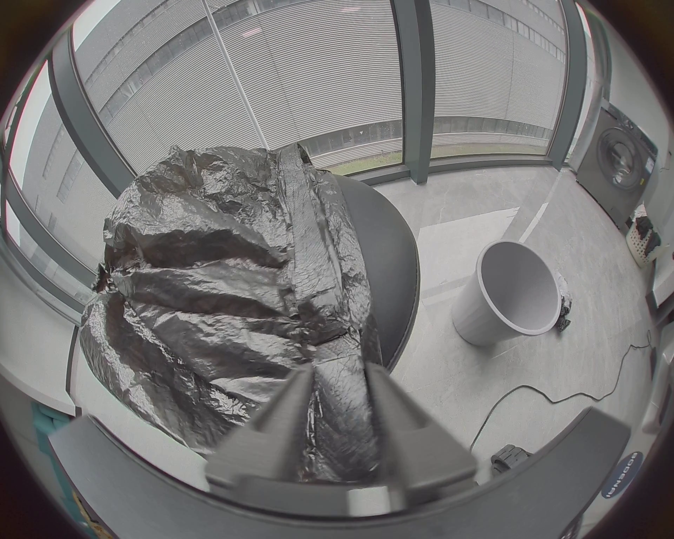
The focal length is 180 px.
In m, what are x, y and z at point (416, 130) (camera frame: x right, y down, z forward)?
(0.360, -0.638, 0.657)

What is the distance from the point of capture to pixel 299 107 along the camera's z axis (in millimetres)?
608

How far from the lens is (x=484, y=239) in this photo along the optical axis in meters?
0.61

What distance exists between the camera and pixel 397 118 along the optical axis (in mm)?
701

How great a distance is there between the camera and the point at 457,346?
1.469 feet

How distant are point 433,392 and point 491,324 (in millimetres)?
251

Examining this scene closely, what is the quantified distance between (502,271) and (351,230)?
1.662ft

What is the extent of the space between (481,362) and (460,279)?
277mm

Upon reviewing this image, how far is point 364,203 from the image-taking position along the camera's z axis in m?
0.16

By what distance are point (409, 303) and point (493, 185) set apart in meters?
1.18

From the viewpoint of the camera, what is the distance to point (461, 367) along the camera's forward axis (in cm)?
41.5

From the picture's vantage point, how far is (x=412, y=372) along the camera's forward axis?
0.44 meters

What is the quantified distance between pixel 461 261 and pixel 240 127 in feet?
3.51

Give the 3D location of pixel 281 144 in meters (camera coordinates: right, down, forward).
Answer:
(-0.266, -0.593, 0.732)

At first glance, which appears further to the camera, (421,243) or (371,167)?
(371,167)

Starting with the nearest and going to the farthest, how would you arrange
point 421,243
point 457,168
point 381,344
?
point 381,344 → point 421,243 → point 457,168

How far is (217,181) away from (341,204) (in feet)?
0.36

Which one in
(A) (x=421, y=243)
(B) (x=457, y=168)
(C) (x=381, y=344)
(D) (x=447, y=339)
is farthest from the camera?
(B) (x=457, y=168)

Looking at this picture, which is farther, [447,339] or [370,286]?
[447,339]

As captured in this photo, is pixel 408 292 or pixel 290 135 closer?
pixel 408 292

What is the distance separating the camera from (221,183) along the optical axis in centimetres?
12.9

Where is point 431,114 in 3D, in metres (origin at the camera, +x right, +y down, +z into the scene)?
(0.404, -0.666, 0.570)

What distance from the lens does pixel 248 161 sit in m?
0.15
